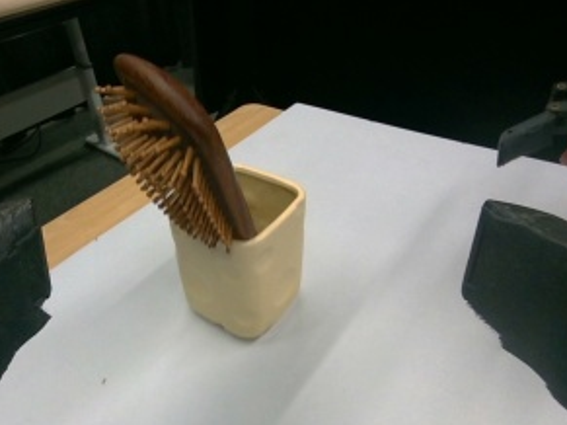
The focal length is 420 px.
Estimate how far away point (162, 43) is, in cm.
241.4
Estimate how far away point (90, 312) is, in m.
0.383
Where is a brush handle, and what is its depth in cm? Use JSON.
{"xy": [164, 94], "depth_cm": 20.8}
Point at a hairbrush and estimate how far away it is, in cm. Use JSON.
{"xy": [164, 133], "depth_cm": 22.6}
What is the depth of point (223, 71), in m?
1.533
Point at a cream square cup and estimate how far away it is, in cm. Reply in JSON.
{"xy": [242, 281], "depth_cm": 29.4}
